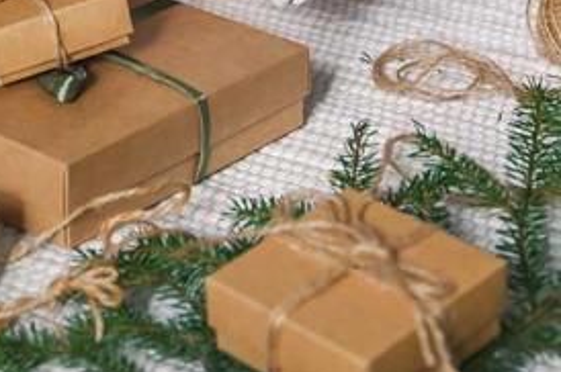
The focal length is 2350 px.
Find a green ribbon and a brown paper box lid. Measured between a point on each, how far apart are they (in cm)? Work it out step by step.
Green ribbon: pixel (56, 88), depth ≈ 123.1 cm
Brown paper box lid: pixel (351, 311), depth ≈ 104.2 cm
Offset in the image plane ≈ 16.7 cm
Depth offset = 123.1 − 104.2 = 18.9 cm
Distance = √(offset in the image plane² + depth offset²) = √(16.7² + 18.9²) = 25.2 cm
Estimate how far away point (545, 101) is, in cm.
128.3
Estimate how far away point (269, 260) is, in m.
1.075
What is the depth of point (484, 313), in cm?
107.3
